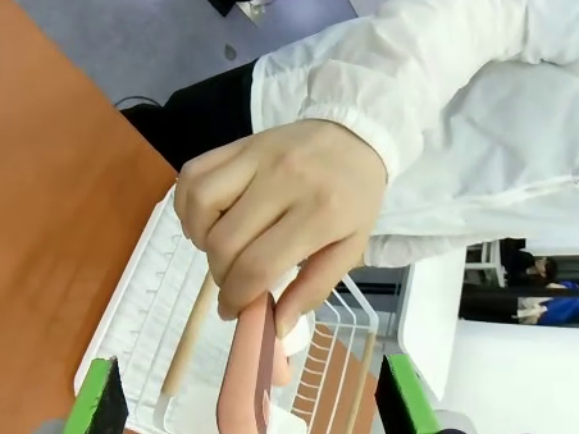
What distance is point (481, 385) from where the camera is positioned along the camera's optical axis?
1.581 metres

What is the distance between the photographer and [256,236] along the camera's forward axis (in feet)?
0.814

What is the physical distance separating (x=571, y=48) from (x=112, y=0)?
1.417 meters

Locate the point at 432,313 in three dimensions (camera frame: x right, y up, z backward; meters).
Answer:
(0.461, -0.301, -1.421)

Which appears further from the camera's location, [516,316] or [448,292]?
[516,316]

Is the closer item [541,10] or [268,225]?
[268,225]

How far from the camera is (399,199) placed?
2.176ft

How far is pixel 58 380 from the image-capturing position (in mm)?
426

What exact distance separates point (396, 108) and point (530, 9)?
10.30 inches

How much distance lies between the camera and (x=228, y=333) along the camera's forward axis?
25.95 inches

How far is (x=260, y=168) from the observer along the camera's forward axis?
25.5cm

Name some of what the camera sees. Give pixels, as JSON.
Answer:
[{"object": "pink handle", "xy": [246, 373]}]

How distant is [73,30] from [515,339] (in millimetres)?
1906

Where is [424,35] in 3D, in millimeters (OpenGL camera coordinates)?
(112, 147, -349)

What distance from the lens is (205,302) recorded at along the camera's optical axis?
17.06 inches

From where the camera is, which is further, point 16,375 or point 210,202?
point 16,375

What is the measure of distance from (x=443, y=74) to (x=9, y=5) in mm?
436

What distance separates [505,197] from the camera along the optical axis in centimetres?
58.1
